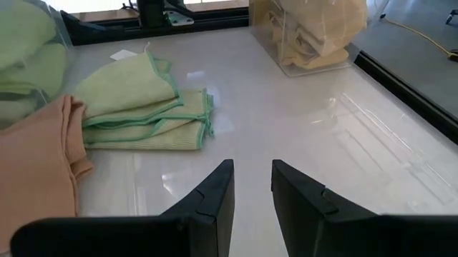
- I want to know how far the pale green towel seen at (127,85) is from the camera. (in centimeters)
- The pale green towel seen at (127,85) has a depth from the camera of 32.4 centimetres.
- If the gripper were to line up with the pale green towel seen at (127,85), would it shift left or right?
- For alignment with the pale green towel seen at (127,85), the direction of travel is left.
